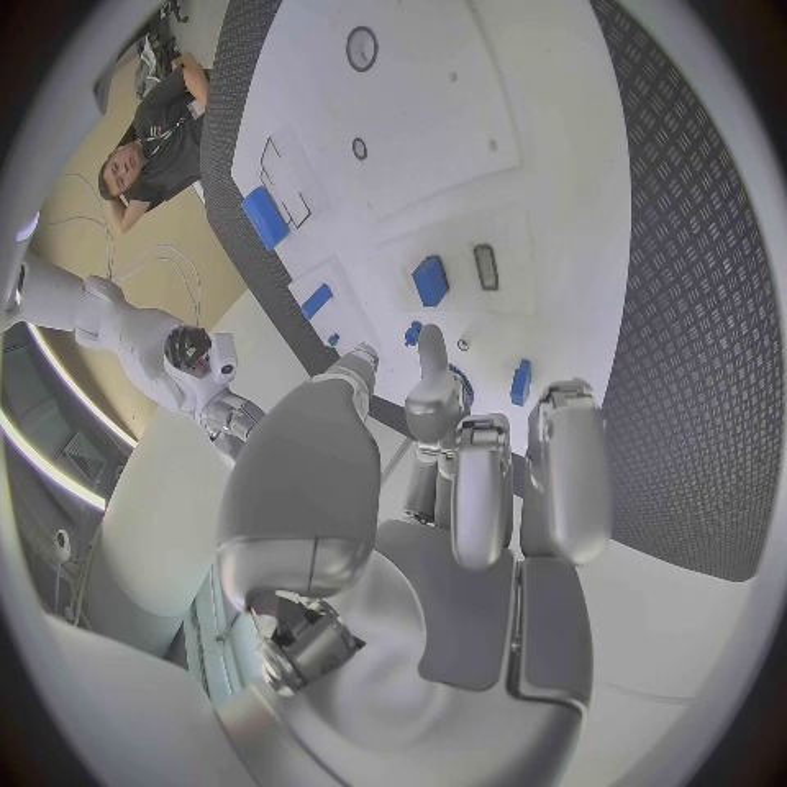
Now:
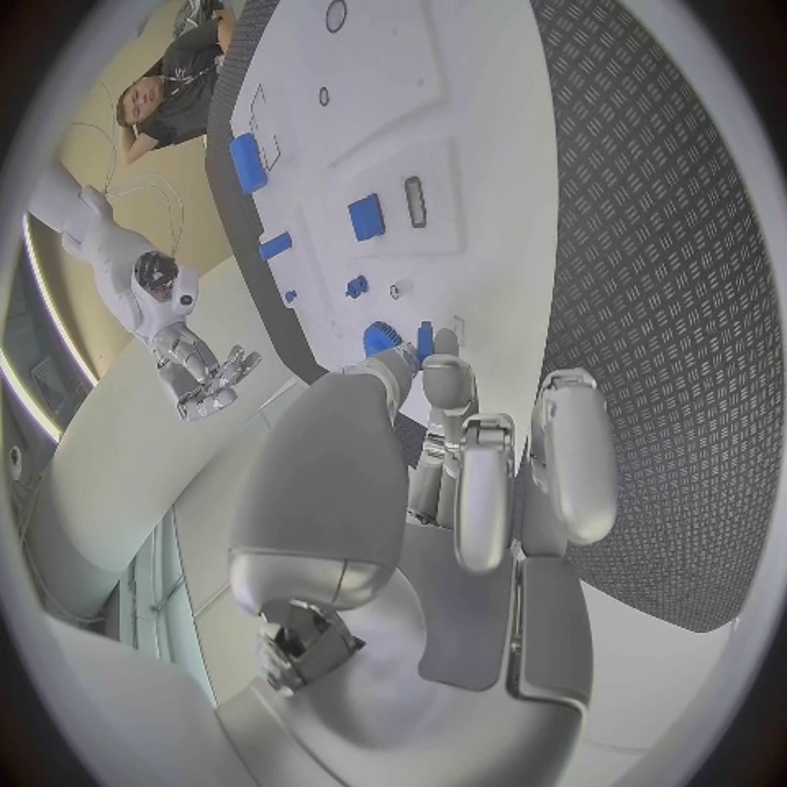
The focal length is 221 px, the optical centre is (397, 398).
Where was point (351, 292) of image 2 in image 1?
[410, 341]
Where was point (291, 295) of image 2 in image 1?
[333, 339]
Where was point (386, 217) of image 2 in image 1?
[450, 278]
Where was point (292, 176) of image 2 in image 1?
[324, 230]
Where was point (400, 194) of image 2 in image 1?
[468, 258]
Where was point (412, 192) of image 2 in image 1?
[482, 258]
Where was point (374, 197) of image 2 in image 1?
[436, 259]
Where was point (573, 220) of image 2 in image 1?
[637, 283]
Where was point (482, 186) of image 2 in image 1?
[557, 255]
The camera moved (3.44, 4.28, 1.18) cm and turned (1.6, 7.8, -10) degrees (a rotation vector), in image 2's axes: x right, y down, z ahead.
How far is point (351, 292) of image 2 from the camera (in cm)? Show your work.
Match in image 1: (410, 341)
Lens distortion: too large to triangulate
Estimated depth ≈ 18.7 cm
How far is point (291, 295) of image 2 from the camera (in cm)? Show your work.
Match in image 1: (333, 339)
Lens distortion: too large to triangulate
Estimated depth ≈ 27.5 cm
